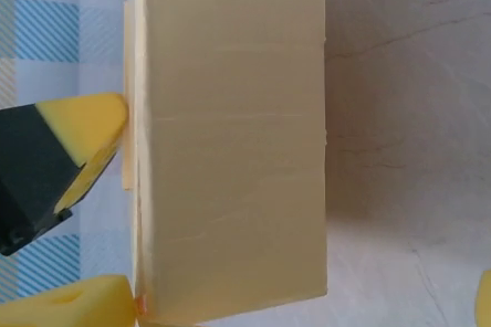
What is the remaining forward travel for the fingers to reach the cream paper box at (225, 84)?
=> 1.3 centimeters
what in-plane offset gets the end effector aligned with the cream paper box in the wrist cam view
a) left: 1.6 centimeters, up: 4.3 centimeters
b) left: 1.6 centimeters, down: 4.3 centimeters
=> a) left: 1.6 centimeters, up: 4.3 centimeters
